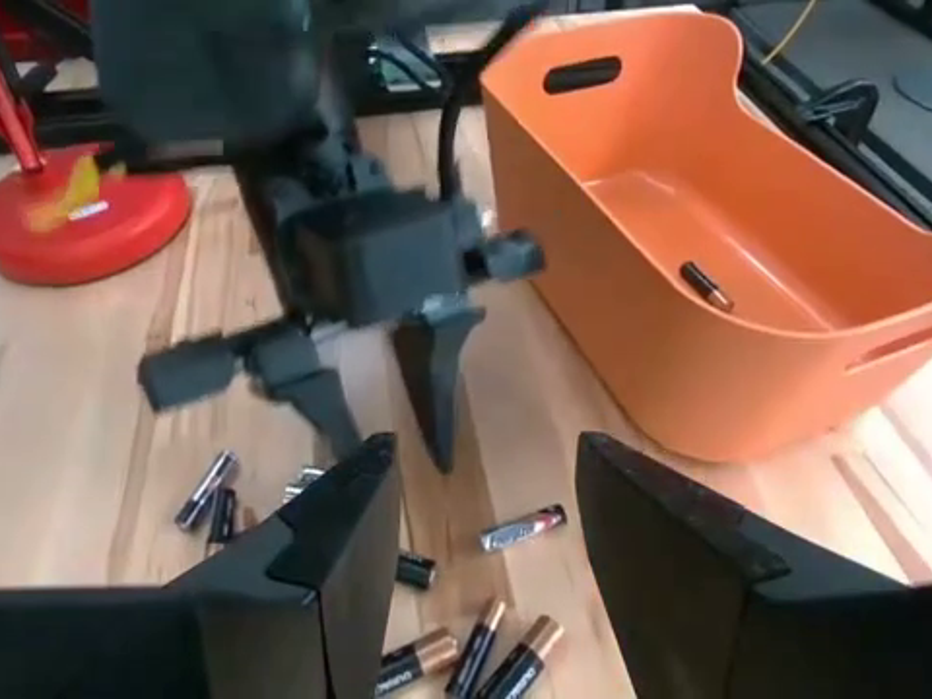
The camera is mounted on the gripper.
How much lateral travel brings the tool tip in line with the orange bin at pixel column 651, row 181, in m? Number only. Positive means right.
+0.148

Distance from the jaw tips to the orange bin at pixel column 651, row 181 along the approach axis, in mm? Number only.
388

